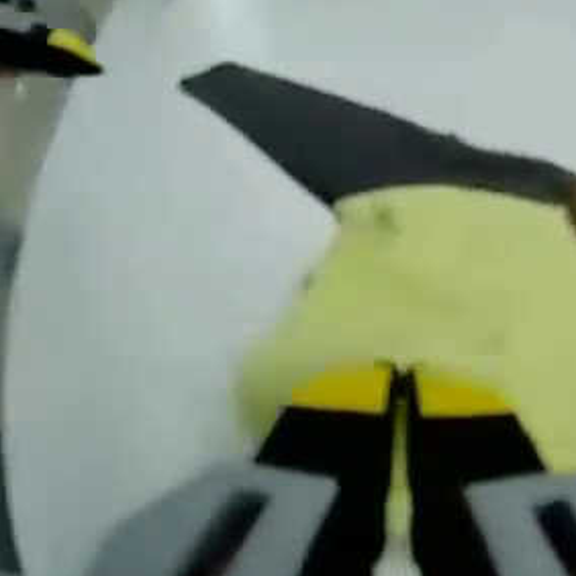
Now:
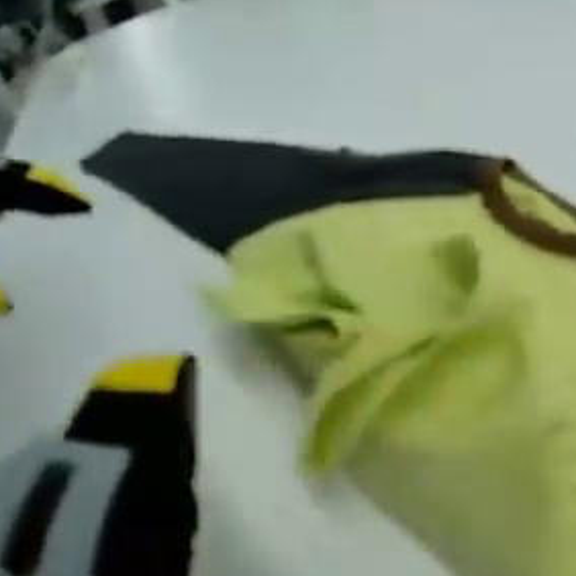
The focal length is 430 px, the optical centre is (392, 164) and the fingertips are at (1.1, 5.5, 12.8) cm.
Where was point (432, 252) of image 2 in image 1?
[515, 247]
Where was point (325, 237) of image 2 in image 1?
[429, 211]
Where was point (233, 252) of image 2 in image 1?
[341, 206]
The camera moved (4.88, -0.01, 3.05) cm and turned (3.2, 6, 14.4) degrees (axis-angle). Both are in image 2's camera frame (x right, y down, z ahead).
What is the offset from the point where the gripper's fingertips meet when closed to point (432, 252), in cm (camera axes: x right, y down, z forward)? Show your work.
In image 1: (515, 247)
Lens distortion: too large to triangulate
Depth ≈ 26.1 cm
Right of the camera ≈ 2.4 cm
Down from the camera ≈ 5.5 cm
Offset = (right, down, depth) - fingertips = (2.4, 5.5, 26.1) - (1.1, 5.5, 12.8) = (1.3, 0.0, 13.3) cm
Would the fingertips close on that exact spot? no
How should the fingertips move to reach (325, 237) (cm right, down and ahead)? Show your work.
In image 1: (429, 211)
Lens distortion: small
Corrected for the turn = (429, 211) rotated by (-3.2, -6, -14.4) degrees = (398, 230)
Parallax in x = 398 - 325 = 73 px
Pixels from centre = 398 - 392 = 6 px
Depth = (focal length × move right - pixels from centre × move ahead) / parallax = (430 × 4.88 - 6 × 3.05) / 73 = (2098.4 - 18.3) / 73 = 2080.1 / 73 = 28.5 cm
Right of the camera ≈ -4.5 cm
Down from the camera ≈ 5.0 cm
Offset = (right, down, depth) - fingertips = (-4.5, 5.0, 28.5) - (1.1, 5.5, 12.8) = (-5.6, -0.5, 15.7) cm
Would the fingertips close on that exact spot? no
